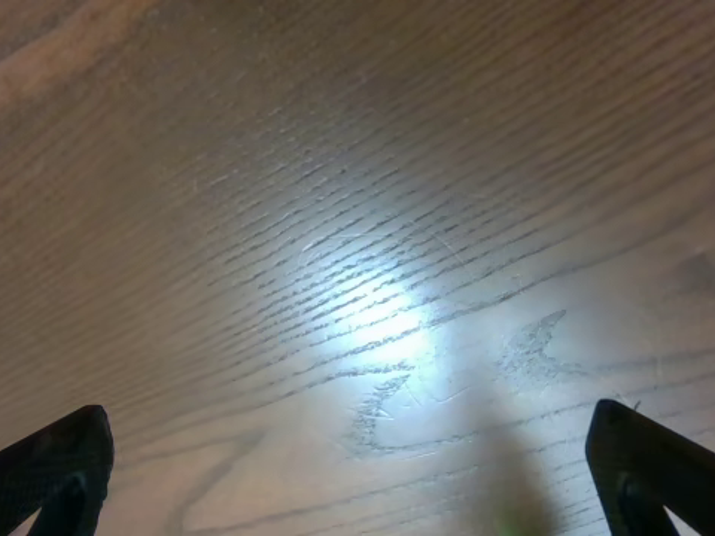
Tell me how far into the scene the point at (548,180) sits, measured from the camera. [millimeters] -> 188 mm
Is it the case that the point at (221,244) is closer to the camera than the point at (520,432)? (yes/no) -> Yes
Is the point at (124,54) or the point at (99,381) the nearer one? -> The point at (124,54)
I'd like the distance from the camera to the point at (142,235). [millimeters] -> 209 mm
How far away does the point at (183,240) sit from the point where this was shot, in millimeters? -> 209 mm
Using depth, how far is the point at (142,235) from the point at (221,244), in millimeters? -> 35 mm
